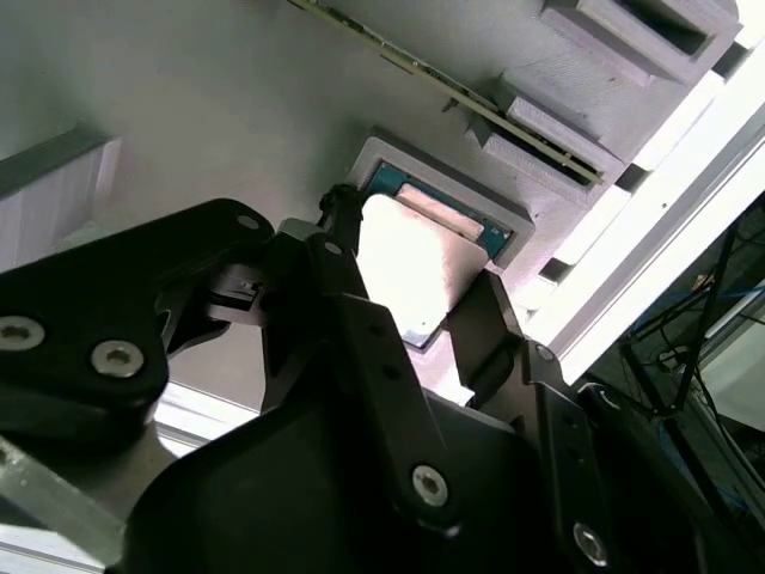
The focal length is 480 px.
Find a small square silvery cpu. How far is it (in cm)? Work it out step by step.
Position in the image: (434, 226)
Edges: (353, 167), (471, 281)
Apparent size = √((471 - 353)² + (281 - 167)²) = 164 px
Actual size ≈ 5.1 cm
Depth = focal length × actual size / apparent size = 480 × 5.1 / 164 = 14.9 cm
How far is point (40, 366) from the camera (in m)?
0.06
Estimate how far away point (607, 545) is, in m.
0.07
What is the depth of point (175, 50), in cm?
13.2
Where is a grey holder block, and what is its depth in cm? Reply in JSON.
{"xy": [673, 41], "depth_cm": 10.8}
